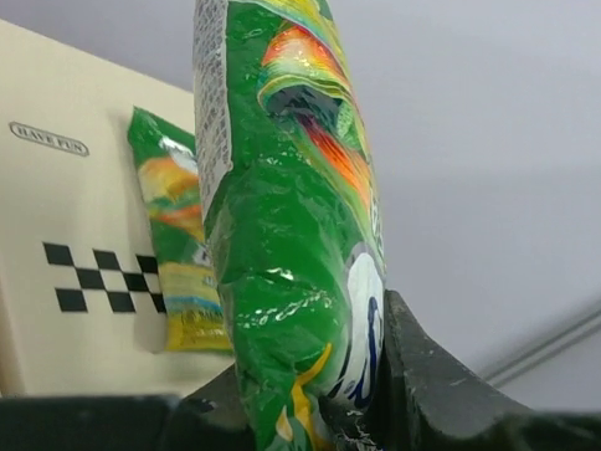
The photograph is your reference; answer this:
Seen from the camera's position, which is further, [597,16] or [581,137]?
[581,137]

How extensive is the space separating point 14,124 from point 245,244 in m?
0.246

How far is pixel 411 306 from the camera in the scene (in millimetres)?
772

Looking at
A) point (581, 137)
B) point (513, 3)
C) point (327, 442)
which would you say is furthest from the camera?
point (581, 137)

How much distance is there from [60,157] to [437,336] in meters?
0.677

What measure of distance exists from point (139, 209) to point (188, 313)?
8.2cm

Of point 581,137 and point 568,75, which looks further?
point 581,137

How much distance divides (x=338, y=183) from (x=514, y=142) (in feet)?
1.821

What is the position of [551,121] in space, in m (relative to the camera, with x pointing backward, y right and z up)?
(-0.579, 0.282, 0.117)

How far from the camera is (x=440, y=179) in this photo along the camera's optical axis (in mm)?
613

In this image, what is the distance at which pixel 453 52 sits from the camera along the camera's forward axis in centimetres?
51.0

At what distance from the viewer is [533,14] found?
49.3 cm

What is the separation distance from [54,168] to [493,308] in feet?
2.282

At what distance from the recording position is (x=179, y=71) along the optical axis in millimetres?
485

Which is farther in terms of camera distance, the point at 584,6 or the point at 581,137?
the point at 581,137

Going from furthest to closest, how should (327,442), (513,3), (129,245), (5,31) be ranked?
(513,3) → (5,31) → (129,245) → (327,442)

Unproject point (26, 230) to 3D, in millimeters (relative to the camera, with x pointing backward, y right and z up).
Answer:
(-250, -121, -2)

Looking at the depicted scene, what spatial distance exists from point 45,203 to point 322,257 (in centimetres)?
22.0

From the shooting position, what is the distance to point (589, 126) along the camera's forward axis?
0.588 metres

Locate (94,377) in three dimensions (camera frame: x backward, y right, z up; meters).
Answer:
(-0.225, -0.083, -0.062)

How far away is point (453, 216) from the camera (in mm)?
657

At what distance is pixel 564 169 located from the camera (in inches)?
24.81

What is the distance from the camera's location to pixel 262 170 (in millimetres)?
90
